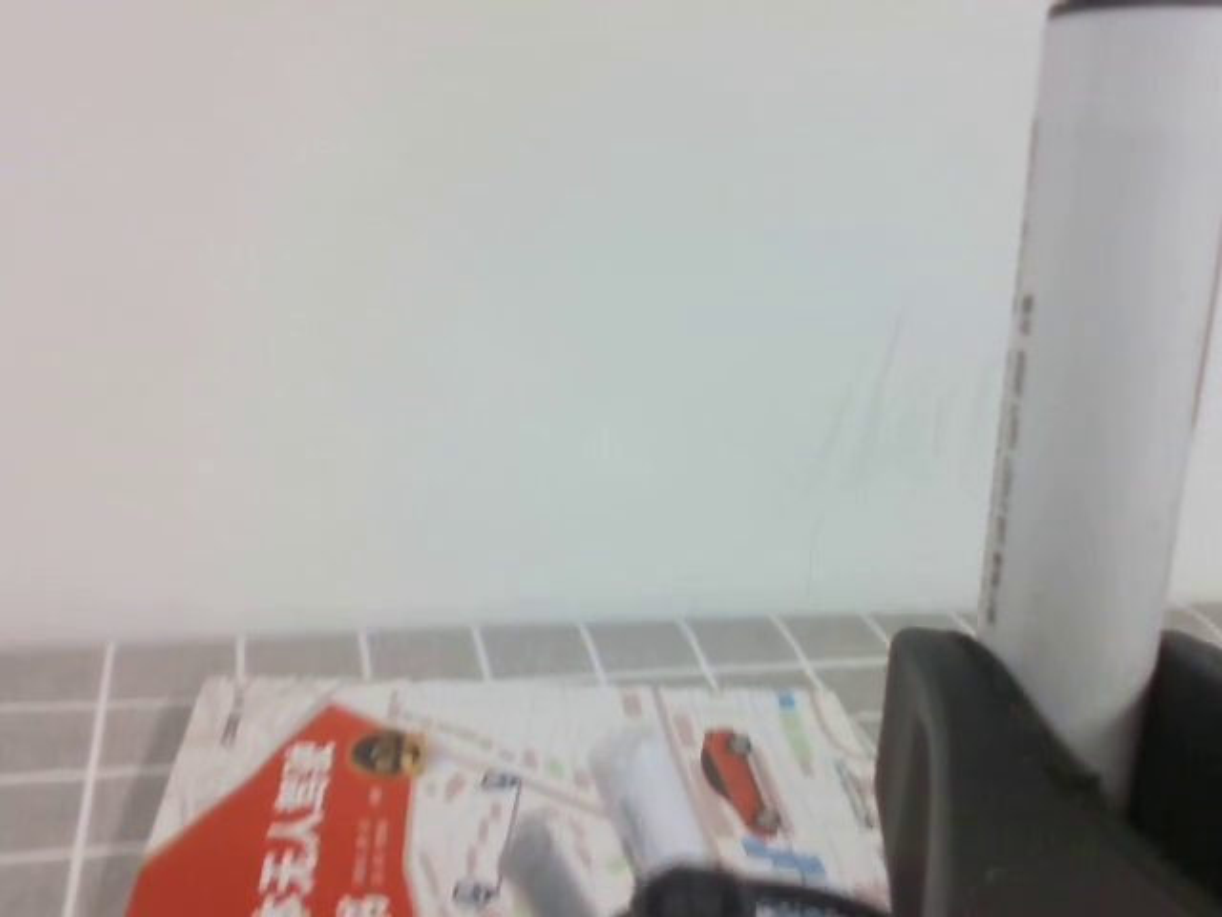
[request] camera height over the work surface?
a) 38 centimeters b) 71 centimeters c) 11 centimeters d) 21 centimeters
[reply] d) 21 centimeters
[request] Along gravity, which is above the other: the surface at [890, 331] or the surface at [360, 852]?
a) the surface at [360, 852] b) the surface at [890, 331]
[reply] b) the surface at [890, 331]
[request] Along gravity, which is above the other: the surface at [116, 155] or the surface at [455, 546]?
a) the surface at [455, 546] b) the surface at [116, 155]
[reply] b) the surface at [116, 155]
